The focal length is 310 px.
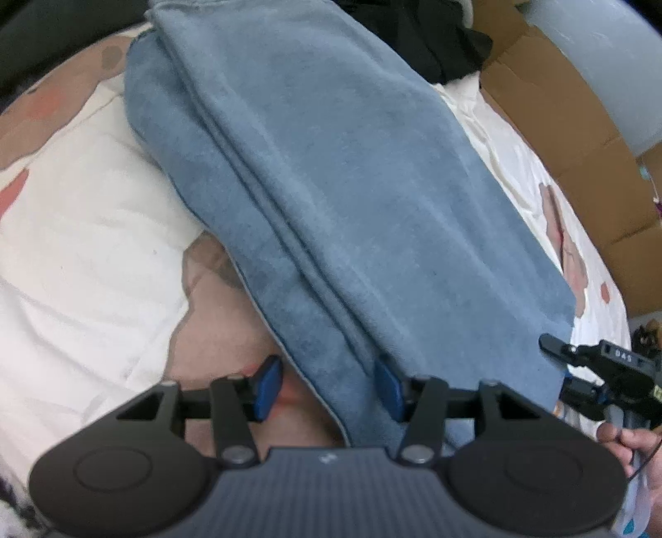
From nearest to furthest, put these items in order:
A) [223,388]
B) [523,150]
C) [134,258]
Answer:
[223,388] < [134,258] < [523,150]

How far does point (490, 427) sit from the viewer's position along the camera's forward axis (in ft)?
0.209

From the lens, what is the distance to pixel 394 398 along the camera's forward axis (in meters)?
0.102

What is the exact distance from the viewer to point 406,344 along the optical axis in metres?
0.162

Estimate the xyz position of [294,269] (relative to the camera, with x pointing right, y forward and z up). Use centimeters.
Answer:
(-2.0, 14.9, 0.6)

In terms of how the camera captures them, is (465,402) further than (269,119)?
No

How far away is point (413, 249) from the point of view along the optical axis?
204 mm

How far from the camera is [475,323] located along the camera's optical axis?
21.1cm

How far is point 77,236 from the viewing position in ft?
0.360

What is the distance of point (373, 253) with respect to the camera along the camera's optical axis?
0.183 metres

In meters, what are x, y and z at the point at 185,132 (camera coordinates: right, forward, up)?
(-0.080, 0.137, 0.081)

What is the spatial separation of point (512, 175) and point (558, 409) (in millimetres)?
304

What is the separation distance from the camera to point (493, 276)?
238mm

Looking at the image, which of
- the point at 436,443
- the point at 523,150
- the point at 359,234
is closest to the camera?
the point at 436,443

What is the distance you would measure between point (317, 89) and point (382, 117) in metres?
0.059

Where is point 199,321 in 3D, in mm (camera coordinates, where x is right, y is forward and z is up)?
(-64, 133, -18)

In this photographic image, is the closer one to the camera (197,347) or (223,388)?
(223,388)

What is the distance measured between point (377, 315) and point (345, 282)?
2.4 centimetres

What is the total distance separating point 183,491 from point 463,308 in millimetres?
207

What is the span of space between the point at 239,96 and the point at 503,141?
400mm

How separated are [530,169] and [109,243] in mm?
534

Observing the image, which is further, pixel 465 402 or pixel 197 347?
pixel 197 347

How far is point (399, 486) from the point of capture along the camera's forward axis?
0.157 feet
